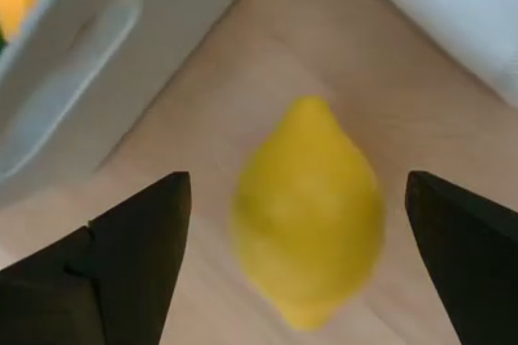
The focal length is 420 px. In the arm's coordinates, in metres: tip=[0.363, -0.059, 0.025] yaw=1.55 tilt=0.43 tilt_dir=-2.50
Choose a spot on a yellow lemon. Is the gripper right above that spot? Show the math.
Yellow lemon: pixel (309, 206)
Spot straight below the gripper: (303, 194)
Error right in the picture ≈ 0.003 m
Error up in the picture ≈ -0.002 m
Picture right, in the arm's axes = (cos(yaw), sin(yaw)) = (cos(1.55), sin(1.55)) = (0.021, 1.000)
Picture up, in the arm's axes = (-sin(yaw), cos(yaw)) = (-1.000, 0.021)
Move = error right × picture right + error up × picture up = 0.003 × (0.021, 1.000) + (-0.002) × (-1.000, 0.021) = (0.002, 0.003) m
New position = tip + move = (0.363, -0.059) + (0.002, 0.003) = (0.365, -0.056) m
Length of the move = √(0.002² + 0.003²) = 0.004 m
Lined up (within 0.02 m)? 0.004 < 0.02, so yes
